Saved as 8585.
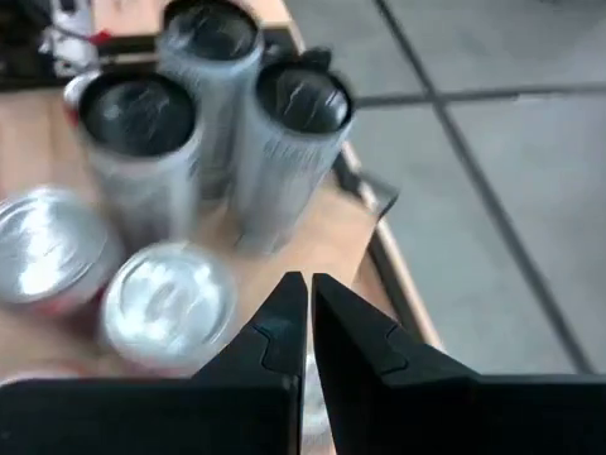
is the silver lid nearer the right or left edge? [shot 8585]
Left
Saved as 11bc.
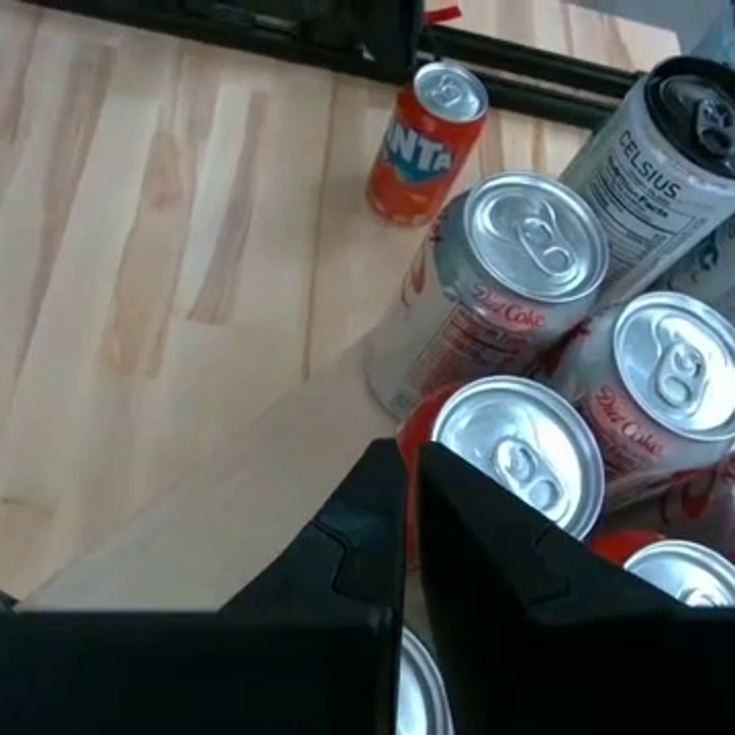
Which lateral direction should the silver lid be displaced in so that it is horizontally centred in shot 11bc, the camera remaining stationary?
Left
